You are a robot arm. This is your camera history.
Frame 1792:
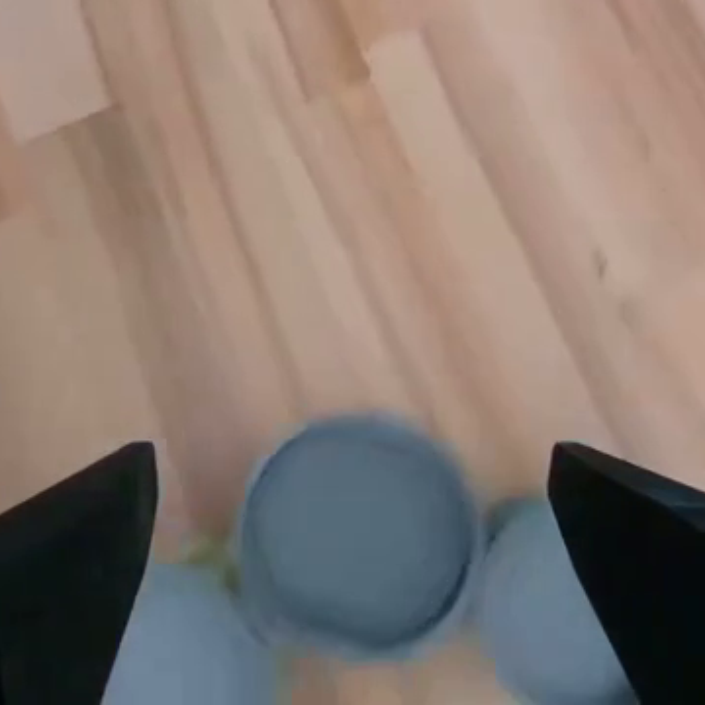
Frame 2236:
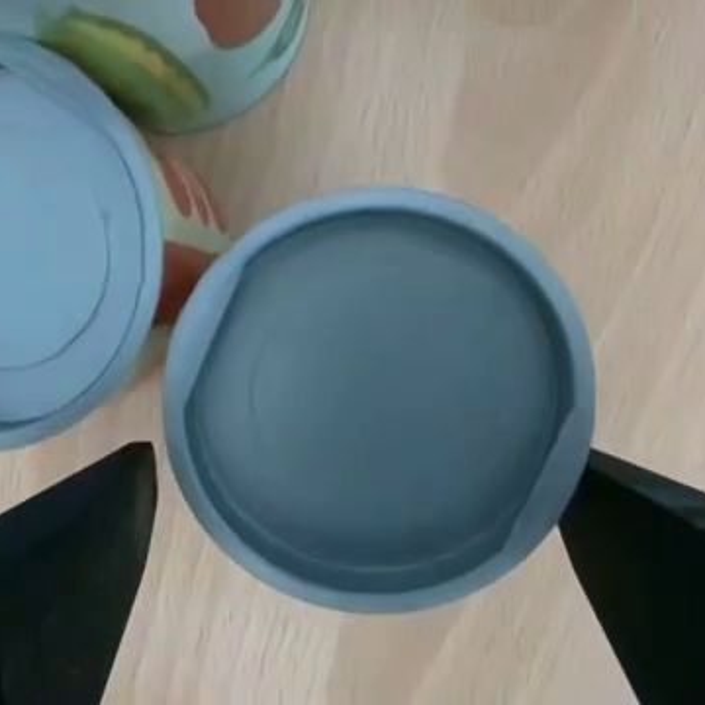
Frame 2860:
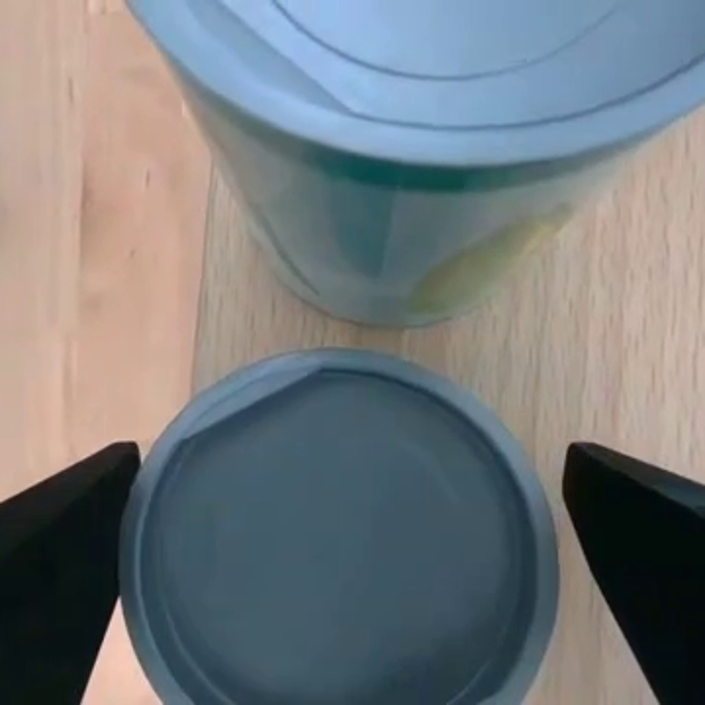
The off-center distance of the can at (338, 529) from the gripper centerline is 5mm left.
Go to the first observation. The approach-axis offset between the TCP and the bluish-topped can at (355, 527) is 51mm.
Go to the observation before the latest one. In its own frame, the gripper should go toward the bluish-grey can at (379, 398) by 1mm right and 16mm up.
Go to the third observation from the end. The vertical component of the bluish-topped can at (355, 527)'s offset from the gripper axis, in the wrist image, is 50mm down.
